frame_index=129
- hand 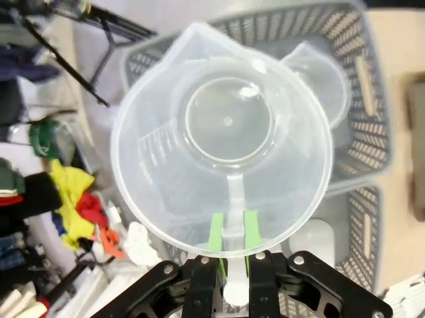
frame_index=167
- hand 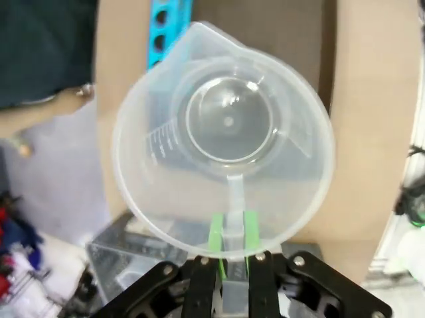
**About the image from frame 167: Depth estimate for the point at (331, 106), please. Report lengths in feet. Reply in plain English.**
I'd say 1ft.

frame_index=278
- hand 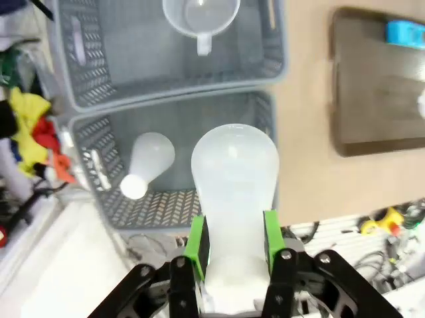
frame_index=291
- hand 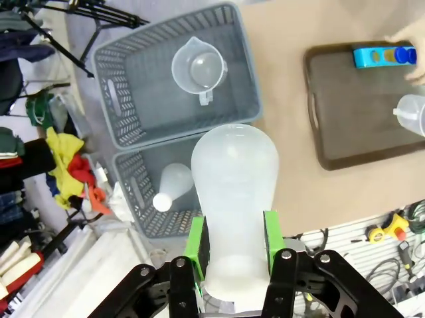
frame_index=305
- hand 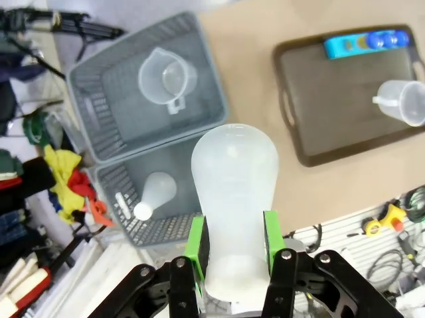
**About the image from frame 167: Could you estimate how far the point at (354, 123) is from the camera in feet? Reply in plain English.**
Roughly 1ft from the viewpoint.

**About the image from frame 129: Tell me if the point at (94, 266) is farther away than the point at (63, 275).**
no

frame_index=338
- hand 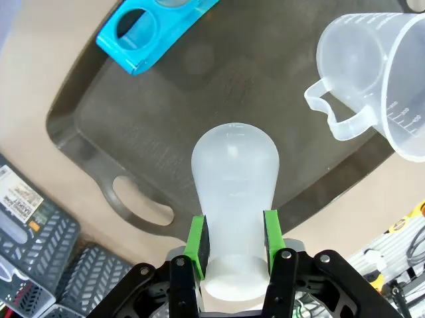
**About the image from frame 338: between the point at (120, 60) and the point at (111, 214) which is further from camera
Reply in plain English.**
The point at (111, 214), by depth.

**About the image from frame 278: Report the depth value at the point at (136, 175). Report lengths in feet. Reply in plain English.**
Roughly 1ft from the viewpoint.

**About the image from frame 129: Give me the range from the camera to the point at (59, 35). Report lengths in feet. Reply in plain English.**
It's roughly 4ft from the lens.

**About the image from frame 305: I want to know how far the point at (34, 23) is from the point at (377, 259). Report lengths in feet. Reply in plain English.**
It comes to 6ft.

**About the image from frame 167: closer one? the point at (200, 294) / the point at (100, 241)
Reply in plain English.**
The nearer one is the point at (200, 294).

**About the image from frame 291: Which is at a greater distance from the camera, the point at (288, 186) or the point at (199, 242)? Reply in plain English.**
That's the point at (288, 186).

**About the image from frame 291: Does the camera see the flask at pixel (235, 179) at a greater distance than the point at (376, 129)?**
no

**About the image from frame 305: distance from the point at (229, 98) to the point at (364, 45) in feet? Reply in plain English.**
It's about 1ft.

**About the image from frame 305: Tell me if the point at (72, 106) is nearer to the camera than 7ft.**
yes

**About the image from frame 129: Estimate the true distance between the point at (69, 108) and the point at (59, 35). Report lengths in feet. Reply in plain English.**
Around 2ft.

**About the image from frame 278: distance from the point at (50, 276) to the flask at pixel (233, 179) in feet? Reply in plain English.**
roughly 4ft

